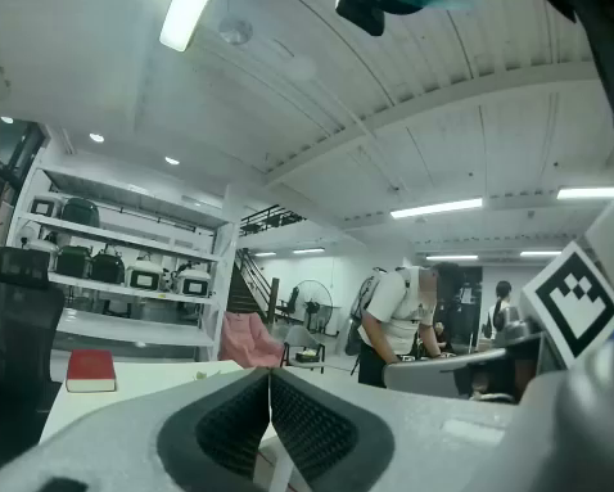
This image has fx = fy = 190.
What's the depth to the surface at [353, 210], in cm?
388.7cm
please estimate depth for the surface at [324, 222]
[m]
3.964m
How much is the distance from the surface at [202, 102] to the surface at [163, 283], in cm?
186.9cm
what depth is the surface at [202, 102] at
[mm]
1623mm
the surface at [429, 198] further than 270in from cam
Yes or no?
no
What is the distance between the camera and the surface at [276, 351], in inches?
80.2in
